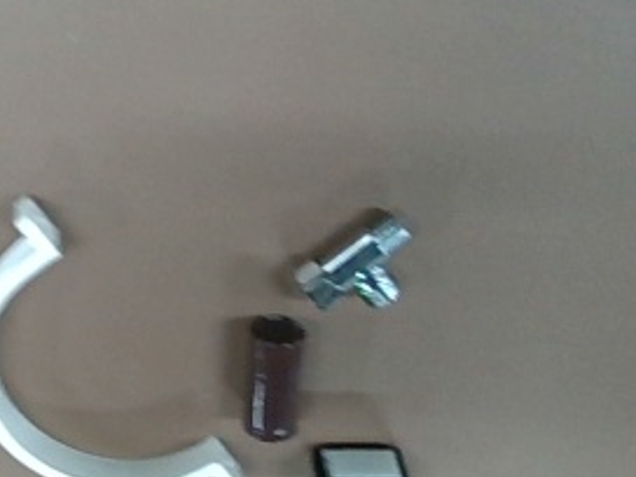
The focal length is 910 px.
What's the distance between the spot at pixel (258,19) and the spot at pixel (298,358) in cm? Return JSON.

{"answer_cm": 17.3}

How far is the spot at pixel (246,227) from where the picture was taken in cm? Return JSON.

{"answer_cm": 46.2}

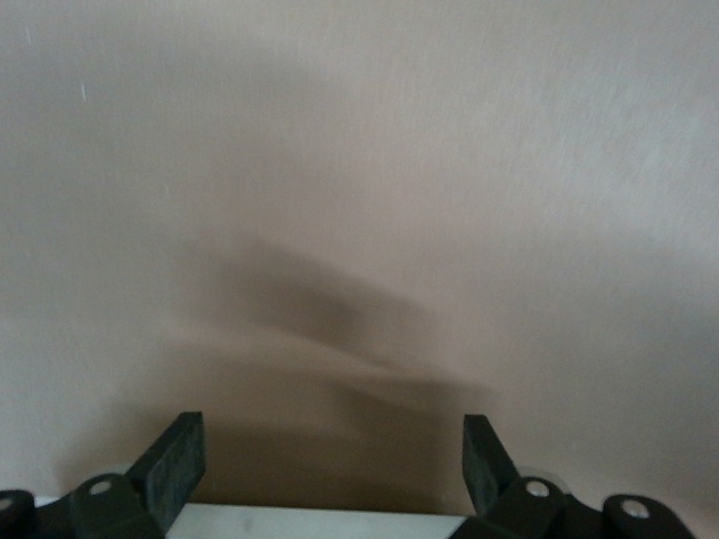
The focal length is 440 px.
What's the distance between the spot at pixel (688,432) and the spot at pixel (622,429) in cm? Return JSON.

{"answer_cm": 3.2}

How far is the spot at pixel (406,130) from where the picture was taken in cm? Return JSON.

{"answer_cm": 17.0}

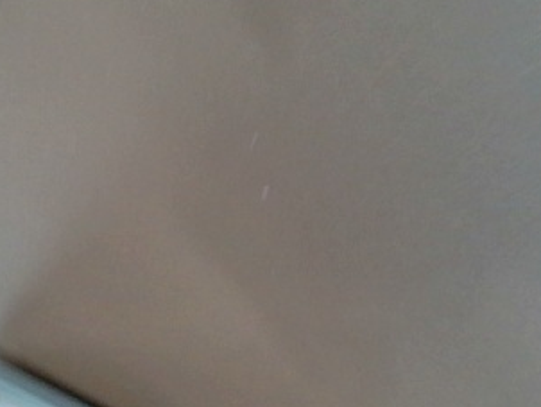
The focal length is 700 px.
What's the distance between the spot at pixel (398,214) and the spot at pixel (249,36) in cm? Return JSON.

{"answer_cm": 9.4}

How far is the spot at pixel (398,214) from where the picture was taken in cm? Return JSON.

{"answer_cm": 29.1}

